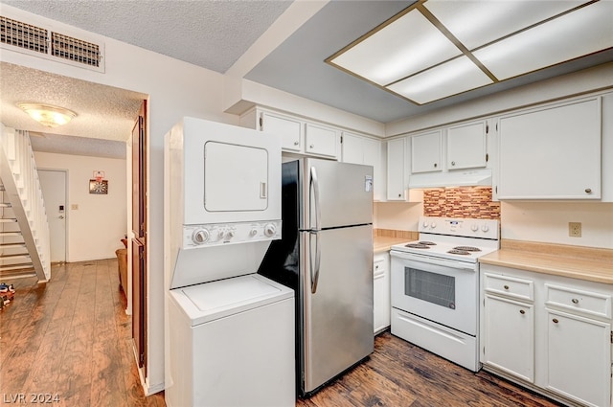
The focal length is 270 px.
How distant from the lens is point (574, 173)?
6.70 feet

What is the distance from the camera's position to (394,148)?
3277mm

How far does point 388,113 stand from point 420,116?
37 centimetres

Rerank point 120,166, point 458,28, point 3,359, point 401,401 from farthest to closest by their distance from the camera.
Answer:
point 120,166 > point 3,359 > point 401,401 > point 458,28

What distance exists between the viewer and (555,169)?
212 centimetres

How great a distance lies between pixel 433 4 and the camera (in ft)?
4.15

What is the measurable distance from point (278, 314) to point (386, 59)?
1.74 m

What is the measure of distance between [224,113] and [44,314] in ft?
11.1

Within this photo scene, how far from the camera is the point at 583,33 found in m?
1.51

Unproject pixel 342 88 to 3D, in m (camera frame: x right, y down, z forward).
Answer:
(0.30, -0.95, 2.27)

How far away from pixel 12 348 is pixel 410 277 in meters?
3.82

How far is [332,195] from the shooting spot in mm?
2070

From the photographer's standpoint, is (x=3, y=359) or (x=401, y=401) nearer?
(x=401, y=401)

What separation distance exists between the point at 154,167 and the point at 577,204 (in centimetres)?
336

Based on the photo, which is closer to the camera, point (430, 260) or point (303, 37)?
point (303, 37)

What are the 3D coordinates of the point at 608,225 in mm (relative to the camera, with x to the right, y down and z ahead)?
(2326, 170, 2104)

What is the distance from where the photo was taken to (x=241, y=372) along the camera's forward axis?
1.48 m

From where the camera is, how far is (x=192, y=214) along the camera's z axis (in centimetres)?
146

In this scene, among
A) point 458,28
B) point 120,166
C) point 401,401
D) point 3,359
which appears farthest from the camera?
point 120,166

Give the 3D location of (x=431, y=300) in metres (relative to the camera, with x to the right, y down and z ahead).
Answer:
(1.13, 0.87, 2.47)

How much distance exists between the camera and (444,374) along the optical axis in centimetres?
217

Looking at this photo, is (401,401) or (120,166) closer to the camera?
(401,401)

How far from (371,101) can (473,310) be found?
199cm
